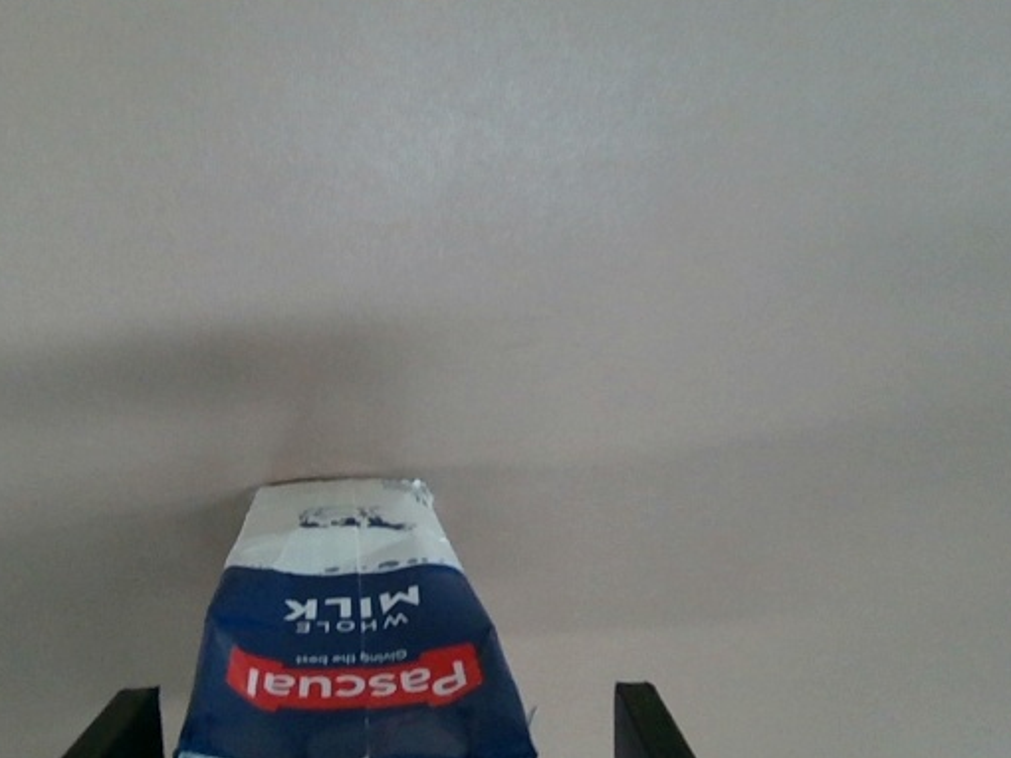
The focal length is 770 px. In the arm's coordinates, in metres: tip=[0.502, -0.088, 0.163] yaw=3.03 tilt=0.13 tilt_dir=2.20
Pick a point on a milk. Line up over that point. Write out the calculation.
Milk: at (355, 723)
Spot straight below the gripper: (388, 697)
Offset right in the picture ≈ -0.006 m
Offset up in the picture ≈ 0.003 m
Picture right, in the arm's axes = (cos(yaw), sin(yaw)) = (cos(3.03), sin(3.03)) = (-0.994, 0.111)
Picture up, in the arm's axes = (-sin(yaw), cos(yaw)) = (-0.111, -0.994)
Move = offset right · picture right + offset up · picture up = -0.006 · (-0.994, 0.111) + 0.003 · (-0.111, -0.994) = (0.006, -0.004) m
Goal = tip + move = (0.502, -0.088) + (0.006, -0.004) = (0.508, -0.092) m
Distance to move = √(0.006² + (-0.004)²) = 0.007 m
Lined up before the move (within 0.02 m)? 0.007 < 0.02, so yes
